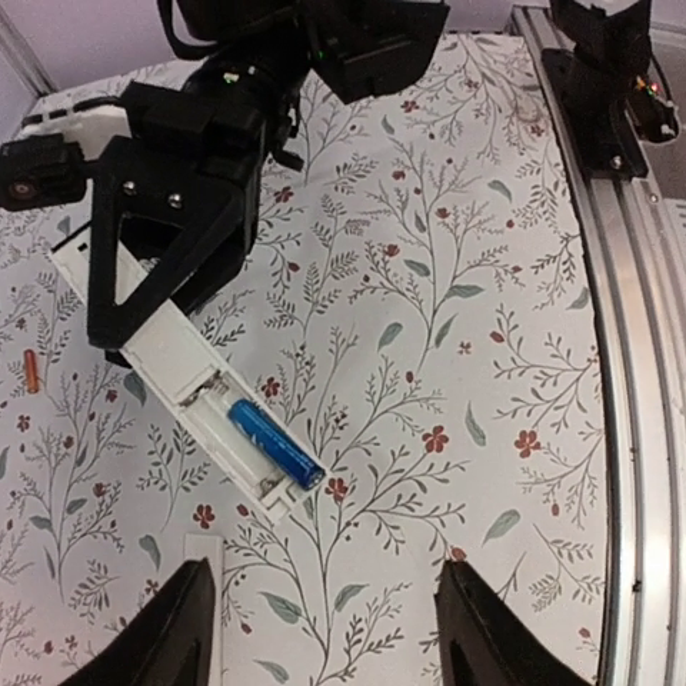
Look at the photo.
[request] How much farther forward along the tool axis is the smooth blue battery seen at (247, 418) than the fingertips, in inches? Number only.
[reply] 3.3
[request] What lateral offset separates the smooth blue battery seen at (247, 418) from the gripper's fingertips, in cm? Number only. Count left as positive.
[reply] 2.9
